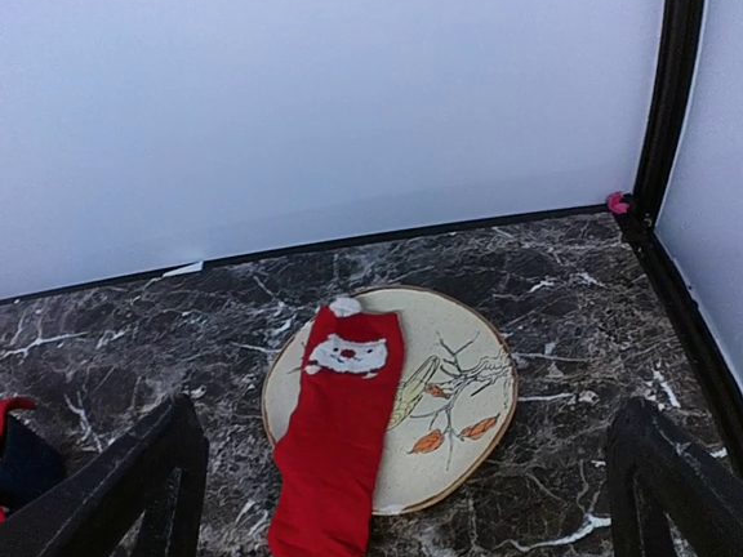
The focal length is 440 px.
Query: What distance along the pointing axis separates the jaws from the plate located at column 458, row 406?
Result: Something like 16.3 cm.
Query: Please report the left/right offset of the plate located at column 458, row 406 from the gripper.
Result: Looks like 4.2 cm to the right.
